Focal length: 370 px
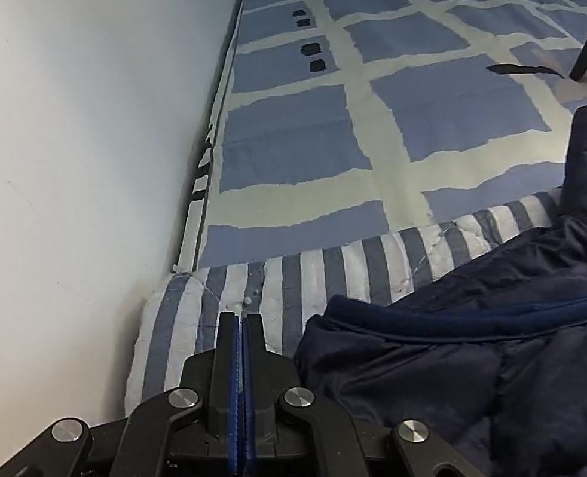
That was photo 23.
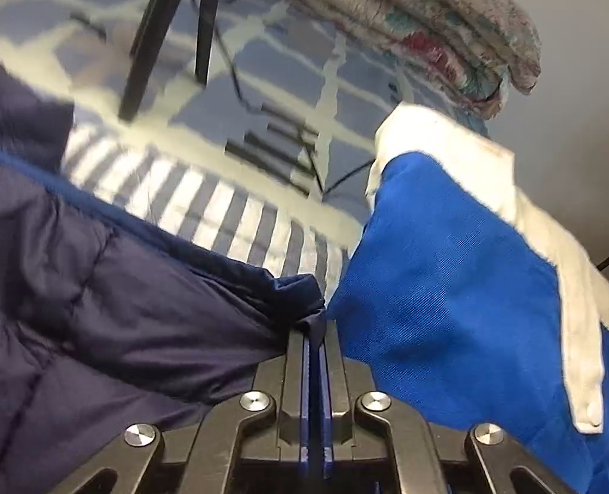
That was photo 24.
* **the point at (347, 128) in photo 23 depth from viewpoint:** 278 millimeters
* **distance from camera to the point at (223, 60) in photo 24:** 372 millimeters
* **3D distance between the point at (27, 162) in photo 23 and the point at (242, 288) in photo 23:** 122 millimeters
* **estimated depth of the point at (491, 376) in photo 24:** 120 millimeters
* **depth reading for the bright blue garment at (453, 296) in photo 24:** 128 millimeters
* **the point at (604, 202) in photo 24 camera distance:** 1201 millimeters
